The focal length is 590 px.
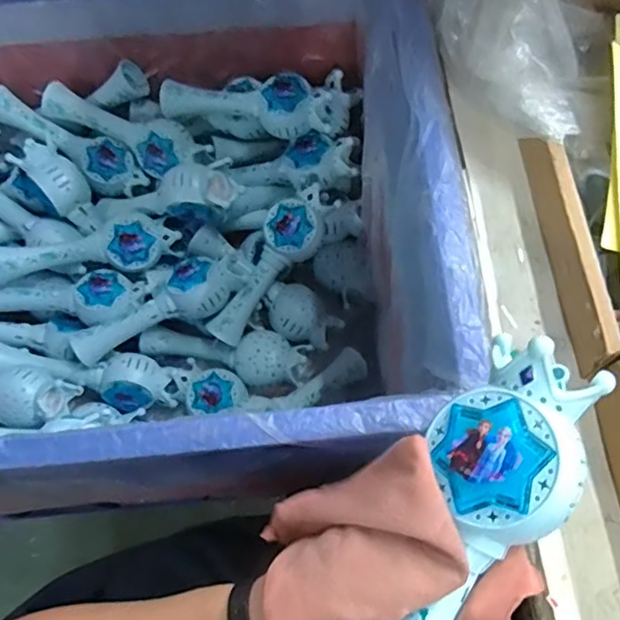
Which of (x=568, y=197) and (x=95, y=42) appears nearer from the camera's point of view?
(x=568, y=197)

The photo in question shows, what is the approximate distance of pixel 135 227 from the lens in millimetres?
778

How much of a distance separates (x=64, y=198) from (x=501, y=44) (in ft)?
1.912

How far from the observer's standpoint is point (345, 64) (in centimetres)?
83.8

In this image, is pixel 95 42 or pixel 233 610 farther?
pixel 95 42

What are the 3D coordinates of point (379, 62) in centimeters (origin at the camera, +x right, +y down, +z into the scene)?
(7.0, -24.5, 59.7)

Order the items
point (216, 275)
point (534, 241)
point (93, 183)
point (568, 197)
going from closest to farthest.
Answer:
1. point (568, 197)
2. point (534, 241)
3. point (216, 275)
4. point (93, 183)

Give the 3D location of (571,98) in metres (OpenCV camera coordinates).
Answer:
(0.193, -0.155, 0.432)

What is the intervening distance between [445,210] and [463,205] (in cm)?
1.5

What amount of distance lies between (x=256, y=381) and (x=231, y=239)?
0.232 m

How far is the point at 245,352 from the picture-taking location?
78.2 centimetres

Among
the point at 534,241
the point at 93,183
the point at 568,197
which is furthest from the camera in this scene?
the point at 93,183

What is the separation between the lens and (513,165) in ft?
1.567

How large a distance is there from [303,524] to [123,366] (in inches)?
19.51

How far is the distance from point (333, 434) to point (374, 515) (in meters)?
0.099

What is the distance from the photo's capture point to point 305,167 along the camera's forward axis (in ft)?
2.597

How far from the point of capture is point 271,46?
2.675ft

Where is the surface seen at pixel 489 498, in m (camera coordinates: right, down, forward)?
(0.086, 0.090, 0.272)

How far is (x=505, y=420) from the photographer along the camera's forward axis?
0.901 ft

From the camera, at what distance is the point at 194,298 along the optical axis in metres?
0.737

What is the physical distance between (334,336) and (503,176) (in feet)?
1.280

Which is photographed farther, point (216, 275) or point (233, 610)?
point (216, 275)

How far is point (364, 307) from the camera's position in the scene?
2.711ft
